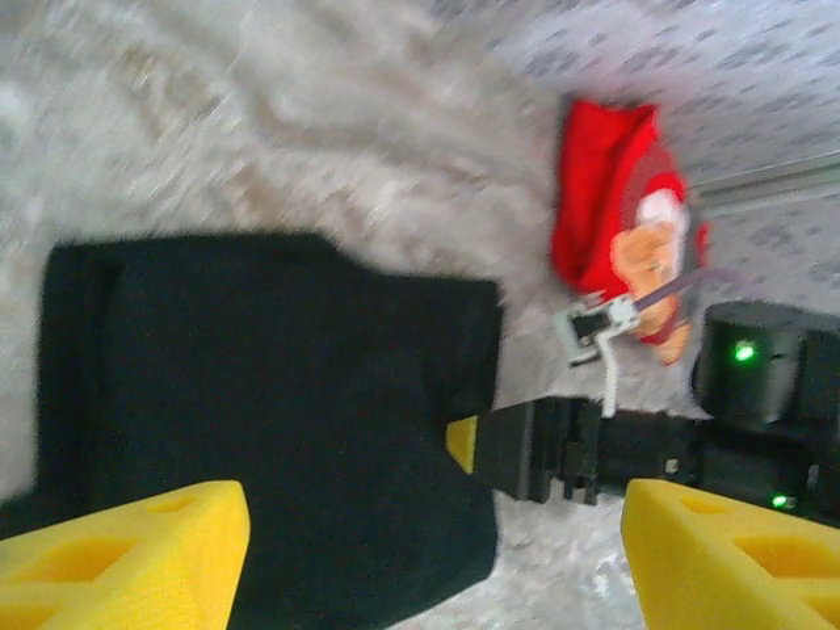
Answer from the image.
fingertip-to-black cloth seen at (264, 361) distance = 21.6 cm
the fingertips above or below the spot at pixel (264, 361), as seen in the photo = below
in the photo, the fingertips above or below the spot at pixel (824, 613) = above
